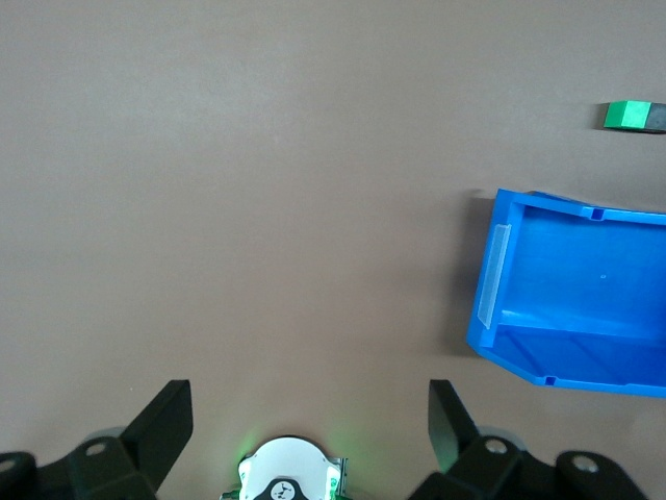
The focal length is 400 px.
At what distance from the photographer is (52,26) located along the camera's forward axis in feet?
1.872

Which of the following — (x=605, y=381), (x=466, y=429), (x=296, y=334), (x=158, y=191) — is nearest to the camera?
(x=466, y=429)

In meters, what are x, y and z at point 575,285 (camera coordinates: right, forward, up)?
(0.386, 0.643, -0.050)

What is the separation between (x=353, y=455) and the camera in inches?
29.28

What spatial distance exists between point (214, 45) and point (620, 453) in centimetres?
96.7

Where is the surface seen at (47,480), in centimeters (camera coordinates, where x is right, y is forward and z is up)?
(-7.2, 10.1, -5.7)

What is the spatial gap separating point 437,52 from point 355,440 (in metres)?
0.655

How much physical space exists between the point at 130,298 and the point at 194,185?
0.740ft

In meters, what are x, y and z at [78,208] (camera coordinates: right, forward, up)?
(-0.410, 0.638, 0.073)

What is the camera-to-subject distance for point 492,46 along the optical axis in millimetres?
561

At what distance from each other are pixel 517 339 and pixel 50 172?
0.777 meters

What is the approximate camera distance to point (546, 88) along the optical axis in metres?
0.573

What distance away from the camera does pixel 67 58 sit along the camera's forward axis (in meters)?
0.581

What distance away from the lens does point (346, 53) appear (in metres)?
0.570

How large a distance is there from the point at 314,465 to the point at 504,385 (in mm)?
362

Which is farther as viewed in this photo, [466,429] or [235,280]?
[235,280]

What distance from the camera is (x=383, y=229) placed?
0.633 metres

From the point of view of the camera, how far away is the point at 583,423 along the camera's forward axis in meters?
0.713

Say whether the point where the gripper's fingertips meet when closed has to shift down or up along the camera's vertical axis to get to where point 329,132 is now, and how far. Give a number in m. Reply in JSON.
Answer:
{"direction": "up", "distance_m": 0.243}

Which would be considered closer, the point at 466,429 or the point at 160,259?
the point at 466,429

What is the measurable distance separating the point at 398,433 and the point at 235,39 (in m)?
0.699

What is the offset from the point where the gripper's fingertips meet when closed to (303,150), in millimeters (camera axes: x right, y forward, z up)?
(-38, 442, 218)

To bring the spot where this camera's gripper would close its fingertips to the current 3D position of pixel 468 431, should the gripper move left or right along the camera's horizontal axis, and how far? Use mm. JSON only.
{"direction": "right", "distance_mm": 49}

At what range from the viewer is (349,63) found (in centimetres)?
57.3

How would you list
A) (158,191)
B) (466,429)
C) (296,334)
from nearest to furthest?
(466,429), (158,191), (296,334)

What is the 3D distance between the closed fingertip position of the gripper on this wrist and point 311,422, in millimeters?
614
